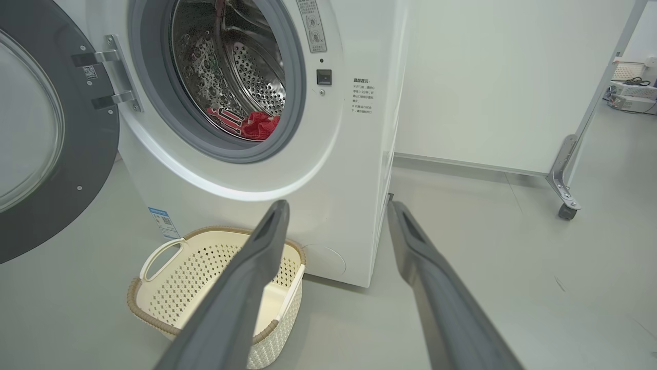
Operator: distance camera the spot at (382, 274)
Use m.
Robot: 0.625 m.
Operator: Length of the straight line joining the spot at (329, 242) and the spot at (149, 298) (m)?
Robot: 0.327 m.
Operator: Is the spot at (329, 242) more in the foreground than the spot at (329, 161)?
Robot: No.
Operator: Compute the depth of the spot at (595, 343) in camera coordinates. Use m.
Robot: 0.407 m.
Operator: Taking 0.7 m as the threshold, is the spot at (149, 298) beyond it from the camera?
Robot: No.
